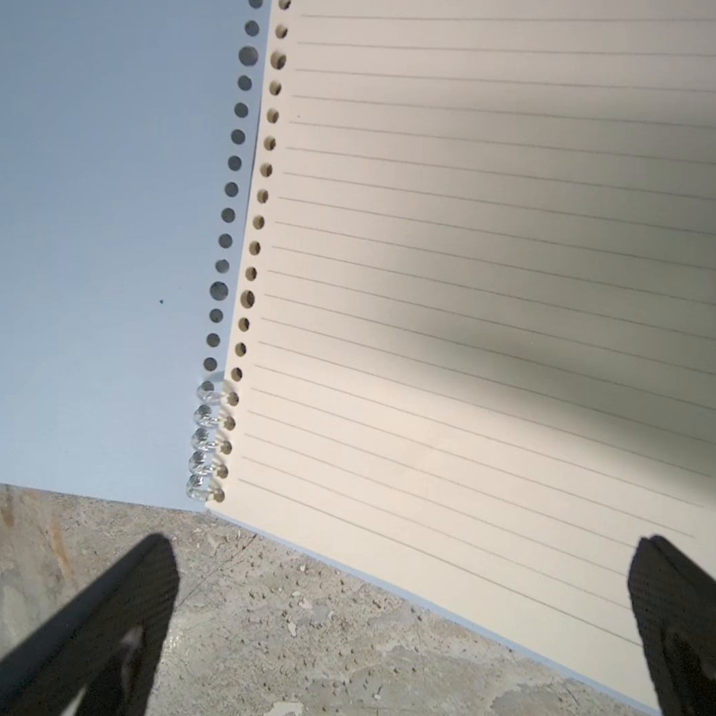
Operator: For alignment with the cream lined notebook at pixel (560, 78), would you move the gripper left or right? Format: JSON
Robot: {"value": "right"}
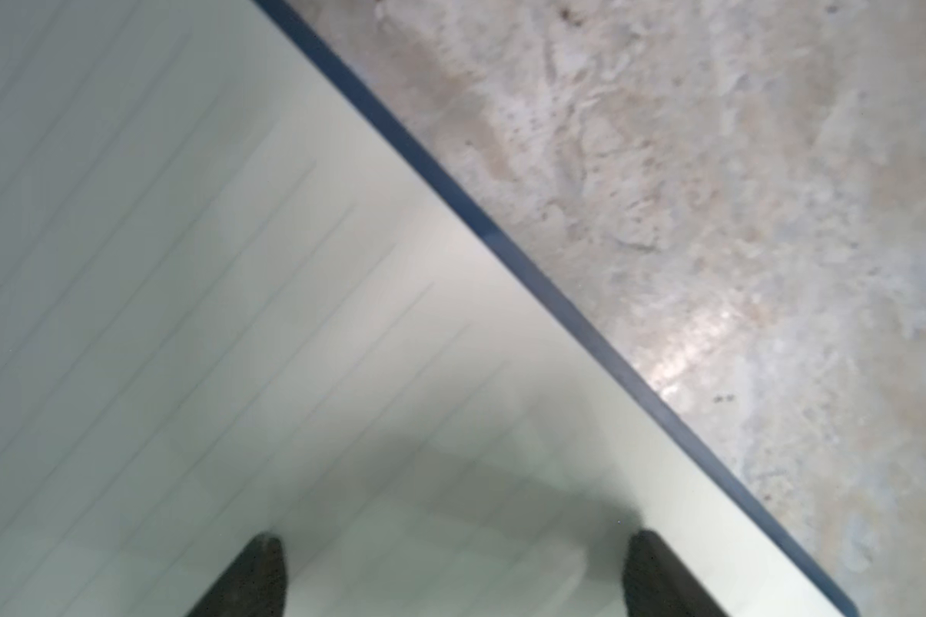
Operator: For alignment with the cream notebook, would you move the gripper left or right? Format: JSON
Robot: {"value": "left"}
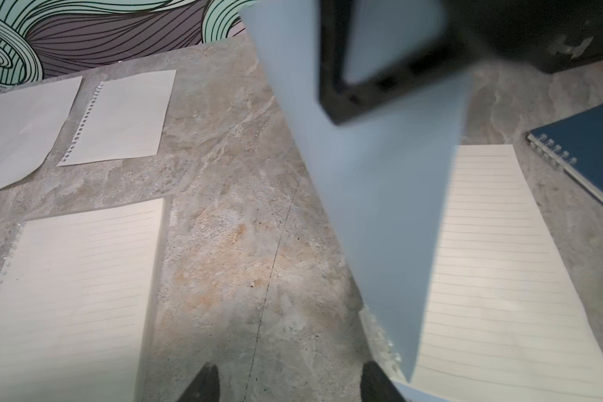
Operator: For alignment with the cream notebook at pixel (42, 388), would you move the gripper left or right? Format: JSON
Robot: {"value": "left"}
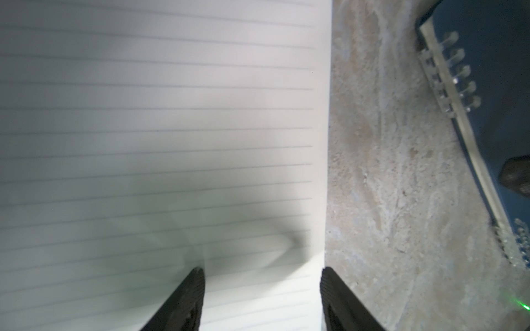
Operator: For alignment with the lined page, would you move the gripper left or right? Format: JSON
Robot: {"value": "left"}
